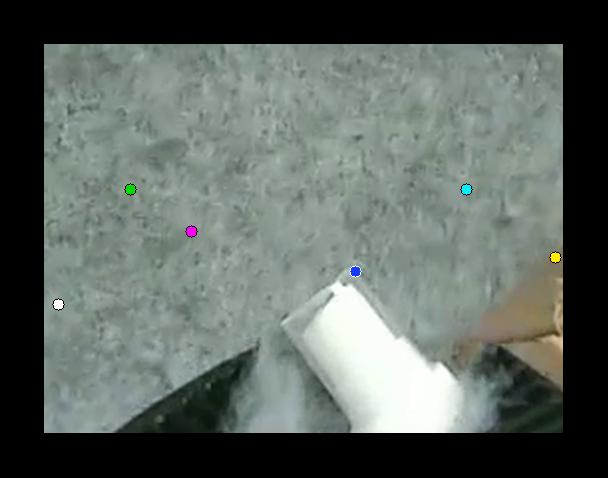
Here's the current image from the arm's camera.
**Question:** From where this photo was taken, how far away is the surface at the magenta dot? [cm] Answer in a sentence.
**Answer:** The photo places the surface at the magenta dot at a depth of 18 cm.

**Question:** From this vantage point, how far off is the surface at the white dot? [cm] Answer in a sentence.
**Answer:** Along the camera's viewing axis, the surface at the white dot is 17 cm out.

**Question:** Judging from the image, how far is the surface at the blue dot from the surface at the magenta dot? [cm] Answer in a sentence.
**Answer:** Measured in 3D, the distance from the surface at the blue dot to the surface at the magenta dot is 3 cm.

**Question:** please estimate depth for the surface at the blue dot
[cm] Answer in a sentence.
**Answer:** The estimated depth of the surface at the blue dot from the camera is 18 cm.

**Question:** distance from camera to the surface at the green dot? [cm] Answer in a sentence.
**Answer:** By my estimate, the surface at the green dot is 17 cm from the camera.

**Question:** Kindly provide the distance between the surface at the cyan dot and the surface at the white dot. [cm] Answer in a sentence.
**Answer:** Taking depth into account, the surface at the cyan dot and the surface at the white dot are 9 cm apart.

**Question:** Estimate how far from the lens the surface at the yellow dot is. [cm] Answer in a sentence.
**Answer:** From where the picture was taken, the surface at the yellow dot is about 19 cm away.

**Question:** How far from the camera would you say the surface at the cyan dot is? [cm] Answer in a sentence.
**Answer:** From where the picture was taken, the surface at the cyan dot is about 20 cm away.

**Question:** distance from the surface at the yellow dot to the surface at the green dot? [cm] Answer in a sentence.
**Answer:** The Euclidean distance from the surface at the yellow dot to the surface at the green dot measures 9 cm.

